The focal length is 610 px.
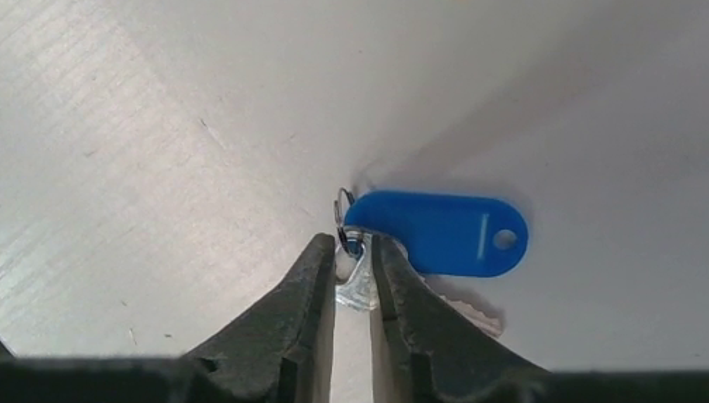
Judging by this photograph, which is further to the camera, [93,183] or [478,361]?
[93,183]

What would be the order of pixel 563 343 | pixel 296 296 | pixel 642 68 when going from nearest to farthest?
pixel 296 296, pixel 642 68, pixel 563 343

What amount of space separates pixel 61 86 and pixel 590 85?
135 mm

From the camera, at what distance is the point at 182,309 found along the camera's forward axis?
0.172 meters

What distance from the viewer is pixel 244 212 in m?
0.163

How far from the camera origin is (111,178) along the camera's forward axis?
0.162 metres

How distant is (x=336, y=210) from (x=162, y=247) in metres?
0.050

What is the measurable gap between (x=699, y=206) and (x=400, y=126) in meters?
0.081

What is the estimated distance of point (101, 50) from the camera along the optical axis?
153 mm

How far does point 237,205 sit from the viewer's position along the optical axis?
0.533ft

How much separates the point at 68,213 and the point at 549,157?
5.11 inches

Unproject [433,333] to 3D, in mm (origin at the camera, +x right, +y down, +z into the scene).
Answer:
(11, 19, 87)

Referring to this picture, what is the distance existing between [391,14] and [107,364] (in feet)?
0.415

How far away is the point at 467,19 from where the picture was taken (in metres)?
0.146

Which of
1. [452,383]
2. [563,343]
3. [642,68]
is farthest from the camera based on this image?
[563,343]

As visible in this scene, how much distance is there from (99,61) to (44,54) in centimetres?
1.5

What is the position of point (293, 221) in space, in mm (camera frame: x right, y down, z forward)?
(-16, 5, 163)

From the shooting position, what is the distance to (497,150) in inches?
6.08

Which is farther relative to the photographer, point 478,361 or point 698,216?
point 698,216

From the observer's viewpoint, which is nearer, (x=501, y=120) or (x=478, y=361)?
(x=478, y=361)

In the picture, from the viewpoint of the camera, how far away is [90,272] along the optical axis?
0.171 metres

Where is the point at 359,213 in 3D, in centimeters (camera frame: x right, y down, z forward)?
(0.1, 0.3, 15.9)

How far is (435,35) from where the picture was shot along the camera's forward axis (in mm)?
147
